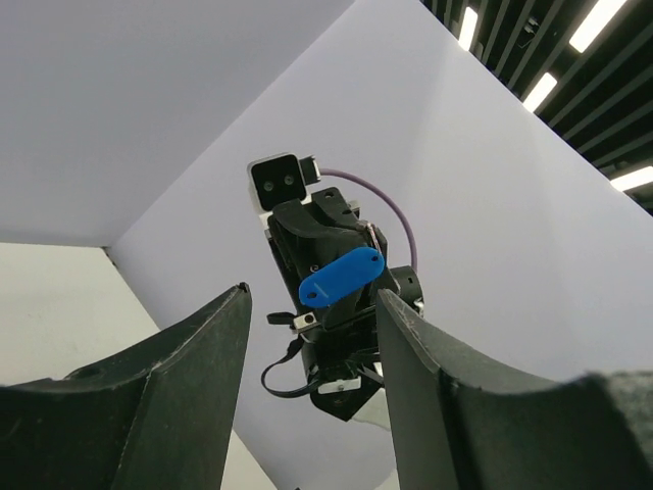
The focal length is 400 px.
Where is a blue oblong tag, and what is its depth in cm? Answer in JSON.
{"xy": [352, 271], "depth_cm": 20.2}
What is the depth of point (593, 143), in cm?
276.9
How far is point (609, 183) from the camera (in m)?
0.792
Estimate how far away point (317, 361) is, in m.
0.376
